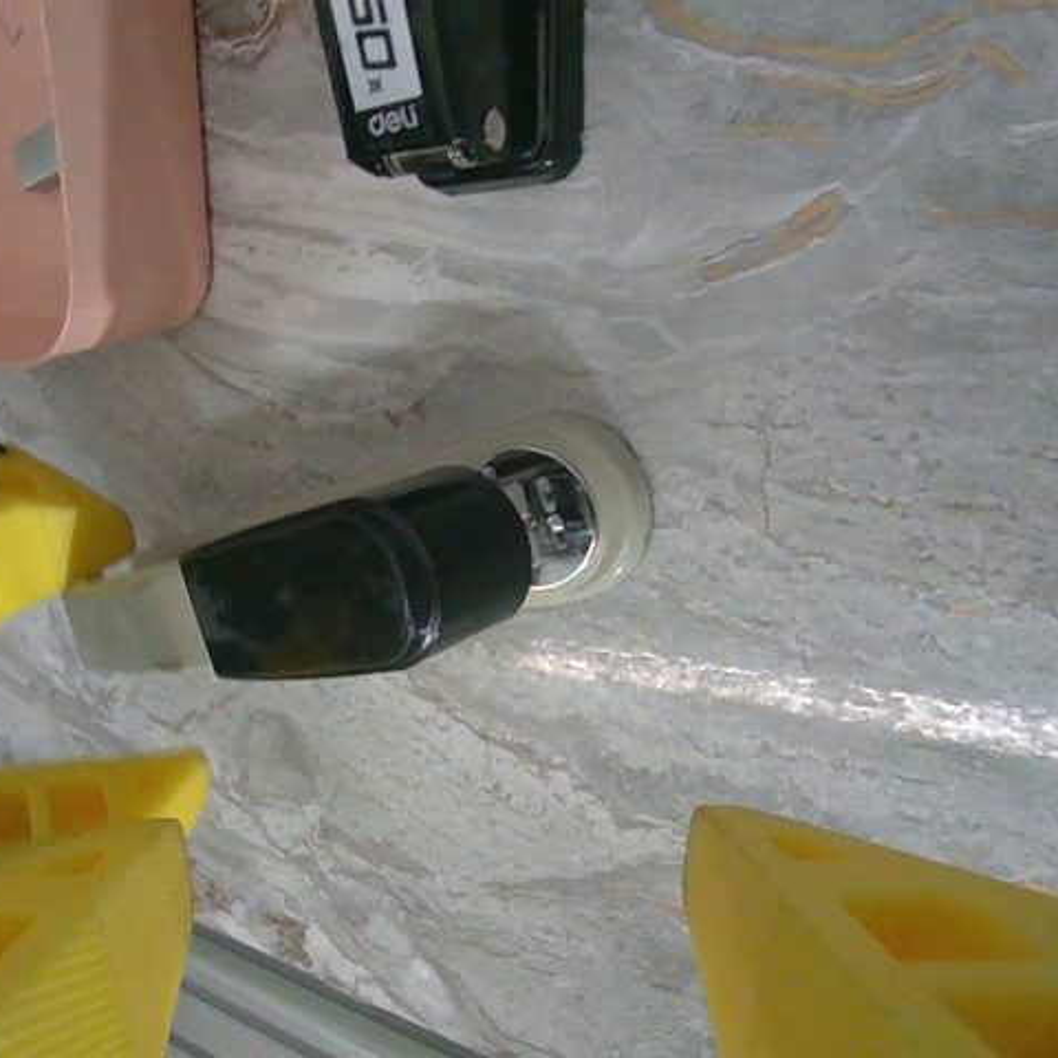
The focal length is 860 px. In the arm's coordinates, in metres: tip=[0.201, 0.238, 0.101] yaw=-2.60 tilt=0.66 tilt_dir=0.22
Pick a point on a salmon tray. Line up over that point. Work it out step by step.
Salmon tray: pixel (7, 221)
Where the gripper would land: (707, 623)
Offset right in the picture ≈ -0.207 m
Offset up in the picture ≈ 0.086 m
Picture right, in the arm's axes = (cos(yaw), sin(yaw)) = (cos(-2.60), sin(-2.60)) = (-0.857, -0.516)
Picture up, in the arm's axes = (-sin(yaw), cos(yaw)) = (0.516, -0.857)
Move = offset right × picture right + offset up × picture up = -0.207 × (-0.857, -0.516) + 0.086 × (0.516, -0.857) = (0.222, 0.033) m
Target = tip + move = (0.201, 0.238) + (0.222, 0.033) = (0.423, 0.271) m
Length of the move = √(0.222² + 0.033²) = 0.224 m
Lined up before the move (within 0.02 m)? 0.224 ≥ 0.02, so no
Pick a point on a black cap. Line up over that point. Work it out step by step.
Black cap: pixel (360, 583)
Where the gripper would land: (707, 623)
Offset right in the picture ≈ -0.031 m
Offset up in the picture ≈ 0.020 m
Picture right, in the arm's axes = (cos(yaw), sin(yaw)) = (cos(-2.60), sin(-2.60)) = (-0.857, -0.516)
Picture up, in the arm's axes = (-sin(yaw), cos(yaw)) = (0.516, -0.857)
Move = offset right × picture right + offset up × picture up = -0.031 × (-0.857, -0.516) + 0.020 × (0.516, -0.857) = (0.037, -0.001) m
Target = tip + move = (0.201, 0.238) + (0.037, -0.001) = (0.238, 0.237) m
Length of the move = √(0.037² + (-0.001)²) = 0.037 m
Lined up before the move (within 0.02 m)? 0.037 ≥ 0.02, so no
